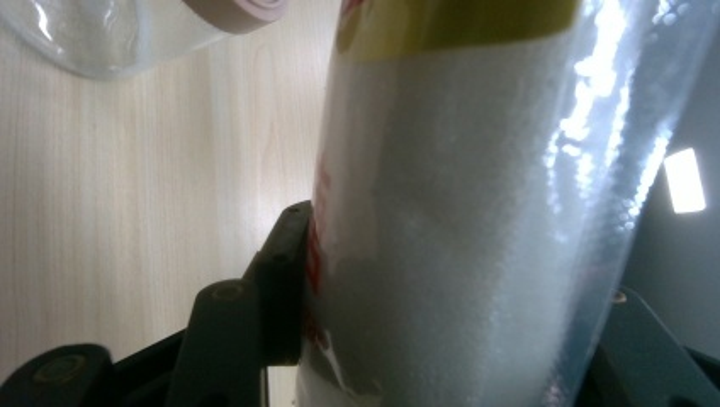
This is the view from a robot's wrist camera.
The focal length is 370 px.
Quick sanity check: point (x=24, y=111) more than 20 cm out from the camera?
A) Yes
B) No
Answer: B
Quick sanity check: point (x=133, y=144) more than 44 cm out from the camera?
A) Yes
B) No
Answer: B
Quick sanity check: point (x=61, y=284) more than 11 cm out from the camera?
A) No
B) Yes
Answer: B
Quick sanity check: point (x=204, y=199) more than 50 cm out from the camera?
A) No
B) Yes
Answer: A
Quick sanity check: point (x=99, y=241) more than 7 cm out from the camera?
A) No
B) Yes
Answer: B
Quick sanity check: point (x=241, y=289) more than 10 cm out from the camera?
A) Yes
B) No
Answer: B
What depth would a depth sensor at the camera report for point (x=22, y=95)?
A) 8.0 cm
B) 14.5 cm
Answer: B
